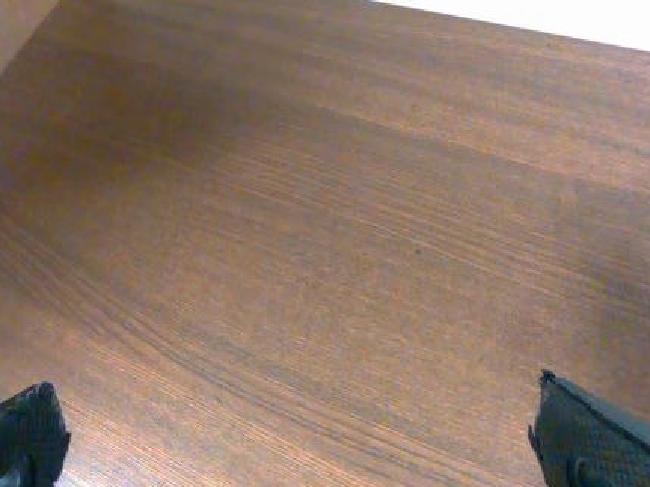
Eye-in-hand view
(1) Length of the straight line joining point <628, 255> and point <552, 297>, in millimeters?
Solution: Roughly 68 mm in a straight line.
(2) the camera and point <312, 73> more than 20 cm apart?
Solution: yes
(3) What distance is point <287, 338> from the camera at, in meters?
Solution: About 0.392 m from the camera.
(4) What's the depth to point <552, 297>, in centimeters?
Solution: I'd say 37.7 cm.
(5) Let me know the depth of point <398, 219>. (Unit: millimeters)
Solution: I'd estimate 420 mm.
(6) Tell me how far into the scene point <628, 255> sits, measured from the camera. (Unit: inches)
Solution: Point <628, 255> sits about 15.0 in away.
